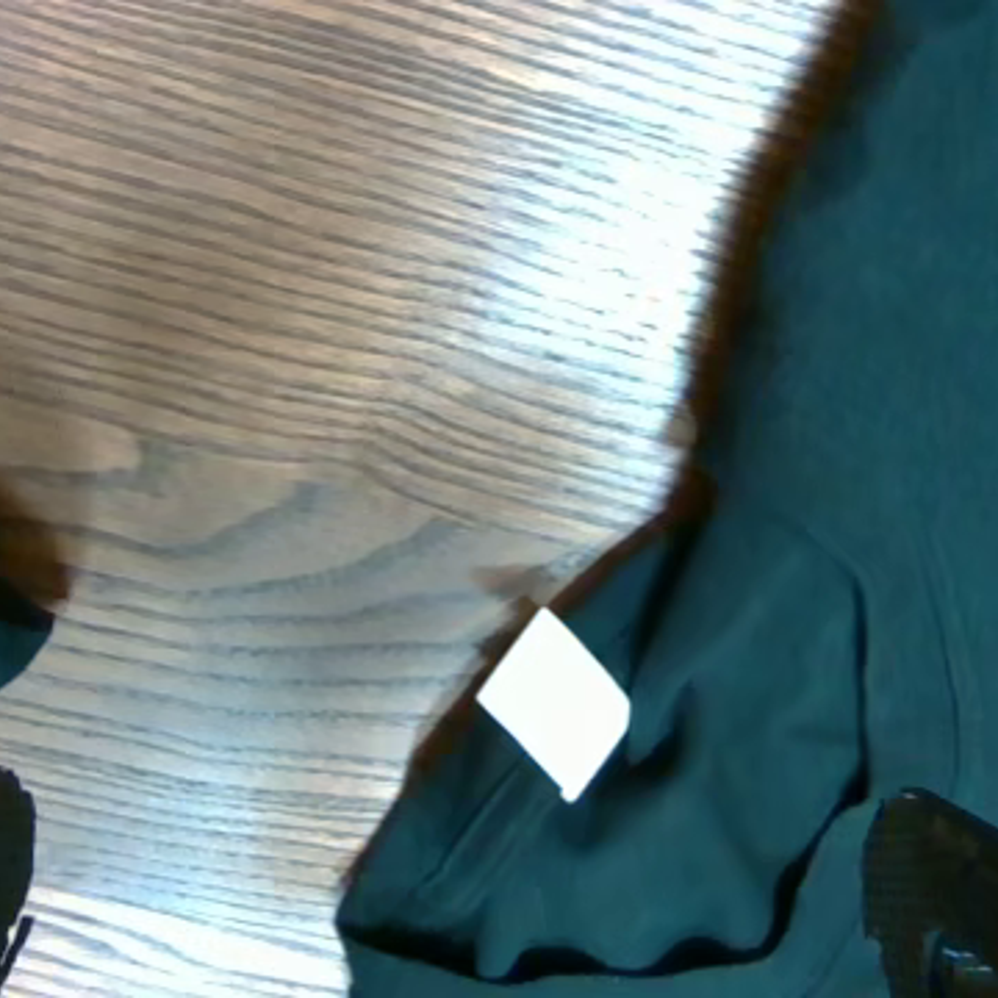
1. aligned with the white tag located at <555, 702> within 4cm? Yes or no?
no
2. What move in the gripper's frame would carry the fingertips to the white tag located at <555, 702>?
right by 2.4cm; down by 6.3cm; forward by 9.9cm
